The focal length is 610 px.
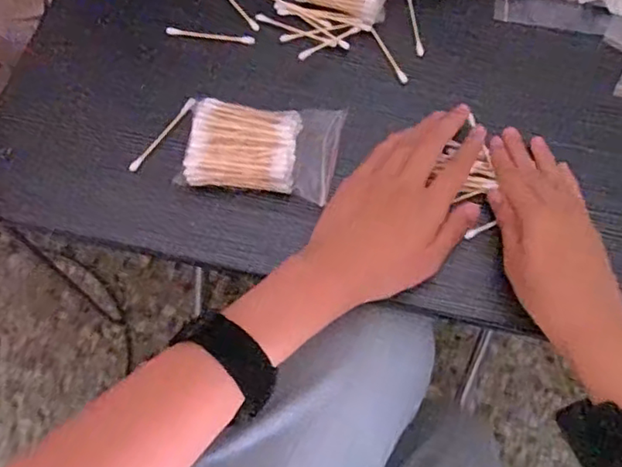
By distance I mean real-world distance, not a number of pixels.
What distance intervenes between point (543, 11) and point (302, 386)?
0.36 metres

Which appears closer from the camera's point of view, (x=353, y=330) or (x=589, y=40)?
(x=353, y=330)

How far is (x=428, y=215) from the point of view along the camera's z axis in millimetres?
390

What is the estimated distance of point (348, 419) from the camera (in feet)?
1.28

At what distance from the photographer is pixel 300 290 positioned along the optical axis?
36.1cm

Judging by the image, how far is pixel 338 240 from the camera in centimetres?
38.1

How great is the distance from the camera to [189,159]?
0.41 meters

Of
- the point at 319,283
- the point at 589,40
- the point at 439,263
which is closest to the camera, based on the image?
the point at 319,283

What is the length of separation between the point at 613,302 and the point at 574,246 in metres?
0.04

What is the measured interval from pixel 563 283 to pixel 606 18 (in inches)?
10.36

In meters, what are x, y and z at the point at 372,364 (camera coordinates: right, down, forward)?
(0.039, 0.082, 0.392)

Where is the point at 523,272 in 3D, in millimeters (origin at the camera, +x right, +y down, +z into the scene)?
(130, 24, 372)

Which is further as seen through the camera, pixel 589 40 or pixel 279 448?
pixel 589 40

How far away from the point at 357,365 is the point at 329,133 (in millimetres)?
156

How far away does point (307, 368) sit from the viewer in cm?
39.6

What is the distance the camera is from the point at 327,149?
420 mm

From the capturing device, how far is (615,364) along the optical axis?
0.33 meters

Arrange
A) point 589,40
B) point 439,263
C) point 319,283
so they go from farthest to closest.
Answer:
point 589,40 > point 439,263 > point 319,283

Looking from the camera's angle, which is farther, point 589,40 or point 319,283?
point 589,40

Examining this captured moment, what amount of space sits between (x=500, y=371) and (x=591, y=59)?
0.52 metres

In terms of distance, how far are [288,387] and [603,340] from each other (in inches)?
7.43

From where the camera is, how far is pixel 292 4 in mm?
484

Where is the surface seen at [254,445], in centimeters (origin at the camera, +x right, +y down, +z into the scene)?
(-3.4, 13.1, 39.2)
